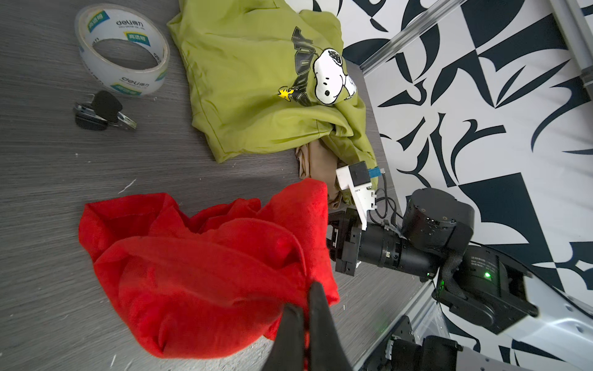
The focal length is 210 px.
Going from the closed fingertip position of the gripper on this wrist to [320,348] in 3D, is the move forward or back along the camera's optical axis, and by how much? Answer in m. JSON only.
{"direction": "back", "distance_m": 0.034}

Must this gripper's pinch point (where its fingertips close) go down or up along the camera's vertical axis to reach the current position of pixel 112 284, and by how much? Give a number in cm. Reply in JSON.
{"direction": "down", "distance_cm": 3.8}

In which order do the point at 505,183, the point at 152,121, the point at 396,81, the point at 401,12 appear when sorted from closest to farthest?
the point at 152,121
the point at 505,183
the point at 401,12
the point at 396,81

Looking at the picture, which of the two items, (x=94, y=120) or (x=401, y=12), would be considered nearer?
(x=94, y=120)

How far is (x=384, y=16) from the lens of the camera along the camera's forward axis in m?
0.600

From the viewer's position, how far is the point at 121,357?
220 mm

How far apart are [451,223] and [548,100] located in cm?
52.8

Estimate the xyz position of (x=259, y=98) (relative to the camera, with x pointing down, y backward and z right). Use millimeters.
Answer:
(-127, -352, -75)

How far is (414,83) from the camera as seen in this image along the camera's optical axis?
27.09 inches

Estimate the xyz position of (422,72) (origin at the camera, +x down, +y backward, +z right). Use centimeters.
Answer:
(-31.8, -66.7, 38.4)

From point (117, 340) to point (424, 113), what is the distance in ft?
2.709

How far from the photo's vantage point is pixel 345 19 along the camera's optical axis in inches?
22.67

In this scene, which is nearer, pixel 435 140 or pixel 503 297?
pixel 503 297

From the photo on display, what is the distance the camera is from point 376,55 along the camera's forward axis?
2.426ft

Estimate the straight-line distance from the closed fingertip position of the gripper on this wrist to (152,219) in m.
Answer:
0.238

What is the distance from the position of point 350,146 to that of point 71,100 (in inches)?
16.11

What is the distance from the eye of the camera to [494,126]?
1.816 feet

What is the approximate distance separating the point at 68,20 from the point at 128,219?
0.251 meters

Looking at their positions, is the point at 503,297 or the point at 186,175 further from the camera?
the point at 186,175

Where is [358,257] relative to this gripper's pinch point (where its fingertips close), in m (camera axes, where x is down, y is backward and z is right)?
(0.055, -0.199, 0.078)

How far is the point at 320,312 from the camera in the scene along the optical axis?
0.073 meters

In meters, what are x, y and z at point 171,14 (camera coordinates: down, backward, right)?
(-0.258, -0.348, -0.224)

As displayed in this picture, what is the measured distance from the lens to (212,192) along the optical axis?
1.047ft

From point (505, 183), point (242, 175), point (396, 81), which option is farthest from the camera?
point (396, 81)

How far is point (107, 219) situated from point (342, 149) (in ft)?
1.230

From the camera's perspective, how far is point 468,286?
23.4 cm

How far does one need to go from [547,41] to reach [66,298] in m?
0.935
